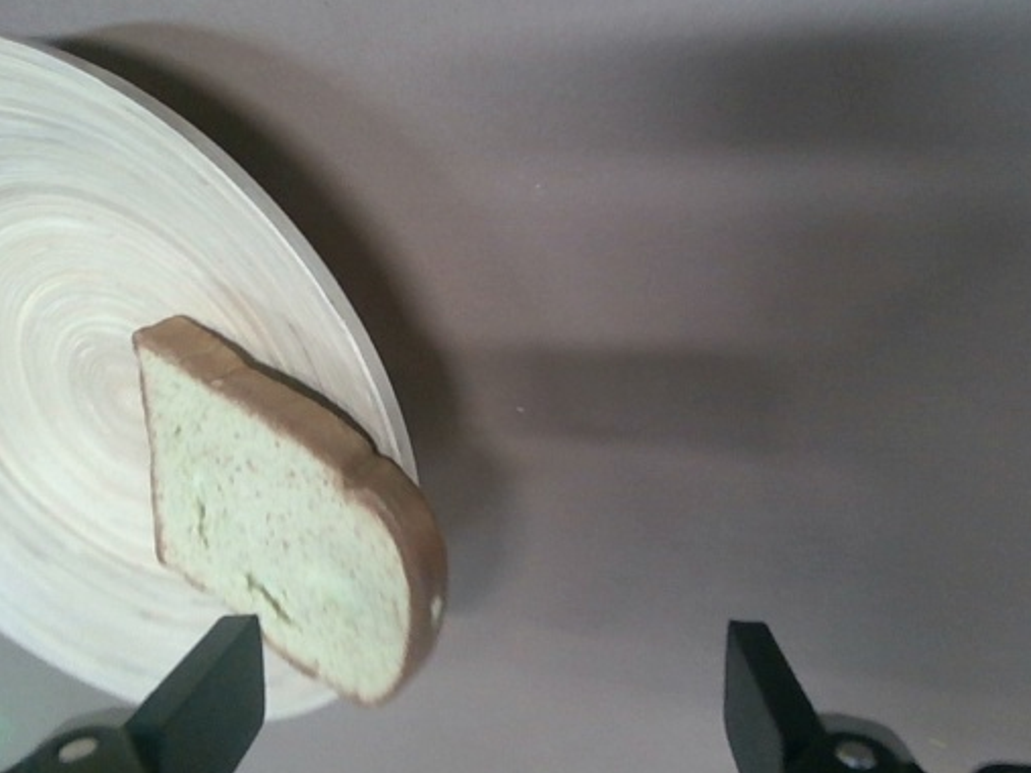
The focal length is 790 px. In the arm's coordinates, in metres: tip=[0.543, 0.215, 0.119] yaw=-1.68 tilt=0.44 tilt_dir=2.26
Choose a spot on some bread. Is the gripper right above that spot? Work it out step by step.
Bread: pixel (279, 507)
Spot straight below the gripper: (628, 387)
Offset right in the picture: about -0.113 m
Offset up in the picture: about -0.042 m
Picture right, in the arm's axes = (cos(yaw), sin(yaw)) = (cos(-1.68), sin(-1.68)) = (-0.109, -0.994)
Picture up, in the arm's axes = (-sin(yaw), cos(yaw)) = (0.994, -0.109)
Move = offset right * picture right + offset up * picture up = -0.113 * (-0.109, -0.994) + (-0.042) * (0.994, -0.109) = (-0.029, 0.117) m
Goal = tip + move = (0.543, 0.215) + (-0.029, 0.117) = (0.514, 0.332) m
Distance to move = sqrt((-0.029)^2 + 0.117^2) = 0.121 m
Lined up (within 0.02 m)? 0.121 >= 0.02, so no
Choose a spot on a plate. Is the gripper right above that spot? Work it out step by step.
Plate: pixel (72, 216)
Spot straight below the gripper: (628, 387)
Offset right in the picture: about -0.210 m
Offset up in the picture: about 0.048 m
Picture right, in the arm's axes = (cos(yaw), sin(yaw)) = (cos(-1.68), sin(-1.68)) = (-0.109, -0.994)
Picture up, in the arm's axes = (-sin(yaw), cos(yaw)) = (0.994, -0.109)
Move = offset right * picture right + offset up * picture up = -0.210 * (-0.109, -0.994) + 0.048 * (0.994, -0.109) = (0.071, 0.204) m
Goal = tip + move = (0.543, 0.215) + (0.071, 0.204) = (0.614, 0.419) m
Distance to move = sqrt(0.071^2 + 0.204^2) = 0.216 m
Lined up (within 0.02 m)? 0.216 >= 0.02, so no
